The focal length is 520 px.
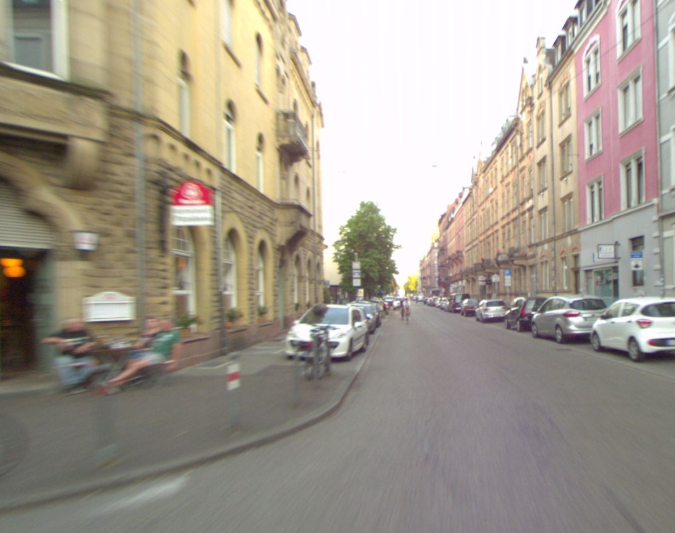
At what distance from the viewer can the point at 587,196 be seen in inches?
1000

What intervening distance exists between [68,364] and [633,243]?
2002 centimetres

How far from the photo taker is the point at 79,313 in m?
10.6

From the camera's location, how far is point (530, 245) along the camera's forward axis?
37.0 metres

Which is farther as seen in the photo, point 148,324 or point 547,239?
point 547,239

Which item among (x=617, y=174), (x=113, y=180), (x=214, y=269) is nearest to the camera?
(x=113, y=180)

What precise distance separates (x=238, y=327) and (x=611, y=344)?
1135 centimetres

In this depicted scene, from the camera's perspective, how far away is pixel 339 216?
6846 centimetres

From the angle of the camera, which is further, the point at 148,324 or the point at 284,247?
the point at 284,247

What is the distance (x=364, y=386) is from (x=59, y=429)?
5.21 metres

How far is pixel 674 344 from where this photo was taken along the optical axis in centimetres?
1022

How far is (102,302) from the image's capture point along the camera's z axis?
35.3 feet

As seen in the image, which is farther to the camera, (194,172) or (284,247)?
(284,247)

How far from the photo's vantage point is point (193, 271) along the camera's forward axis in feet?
46.7

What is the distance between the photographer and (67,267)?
34.8 ft

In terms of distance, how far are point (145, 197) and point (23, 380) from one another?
14.6ft

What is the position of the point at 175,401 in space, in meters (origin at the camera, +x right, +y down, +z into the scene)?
(-2.68, 2.36, 9.54)

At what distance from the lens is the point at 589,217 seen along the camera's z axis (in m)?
25.3

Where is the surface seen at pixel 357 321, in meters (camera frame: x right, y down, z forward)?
(0.71, 1.66, 15.56)

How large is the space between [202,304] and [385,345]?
7.65m

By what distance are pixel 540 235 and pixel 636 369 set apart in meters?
25.2

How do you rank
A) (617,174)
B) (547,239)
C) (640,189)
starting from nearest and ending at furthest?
(640,189)
(617,174)
(547,239)

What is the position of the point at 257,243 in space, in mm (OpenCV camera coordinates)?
(-2554, -736, 18902)
